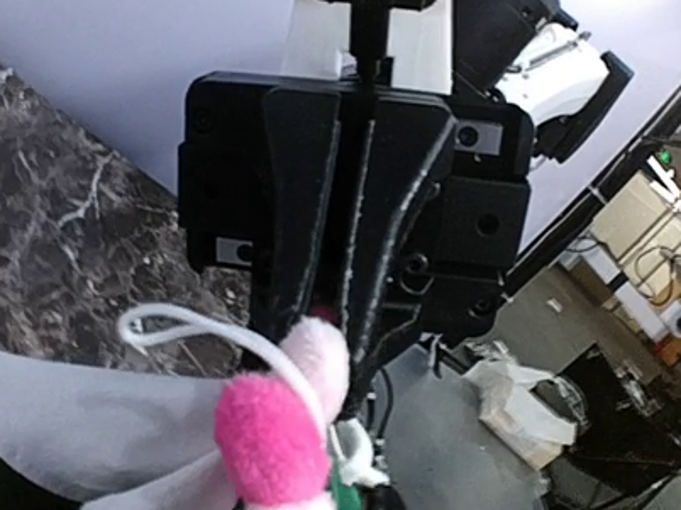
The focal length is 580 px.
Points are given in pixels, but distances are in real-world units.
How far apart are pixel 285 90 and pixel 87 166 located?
1.793 ft

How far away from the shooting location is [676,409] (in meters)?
3.64

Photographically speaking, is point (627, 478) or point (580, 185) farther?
point (627, 478)

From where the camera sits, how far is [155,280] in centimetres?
56.5

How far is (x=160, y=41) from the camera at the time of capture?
681 mm

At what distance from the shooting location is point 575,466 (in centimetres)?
349.7

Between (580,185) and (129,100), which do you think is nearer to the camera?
(129,100)

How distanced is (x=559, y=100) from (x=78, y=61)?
0.61 metres

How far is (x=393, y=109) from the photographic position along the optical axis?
0.455ft

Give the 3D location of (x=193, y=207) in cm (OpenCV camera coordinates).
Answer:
(-4.3, -1.4, 16.6)

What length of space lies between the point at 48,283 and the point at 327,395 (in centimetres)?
44.4

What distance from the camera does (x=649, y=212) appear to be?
395.8 centimetres

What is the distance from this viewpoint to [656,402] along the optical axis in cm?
359.5

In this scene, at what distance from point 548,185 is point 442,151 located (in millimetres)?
700

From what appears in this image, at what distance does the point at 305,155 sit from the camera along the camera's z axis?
0.12 meters

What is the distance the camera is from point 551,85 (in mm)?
373

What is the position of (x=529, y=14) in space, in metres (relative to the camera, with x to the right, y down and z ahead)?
(0.076, -0.093, 0.209)

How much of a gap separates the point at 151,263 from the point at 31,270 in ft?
0.50

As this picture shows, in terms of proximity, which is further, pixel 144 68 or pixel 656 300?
pixel 656 300

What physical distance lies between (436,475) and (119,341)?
41.0 cm

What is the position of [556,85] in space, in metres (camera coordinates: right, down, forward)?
(0.153, -0.115, 0.376)

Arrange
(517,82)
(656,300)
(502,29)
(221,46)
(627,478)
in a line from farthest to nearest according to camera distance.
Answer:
(627,478) → (656,300) → (221,46) → (517,82) → (502,29)

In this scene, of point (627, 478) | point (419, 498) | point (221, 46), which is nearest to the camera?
point (419, 498)
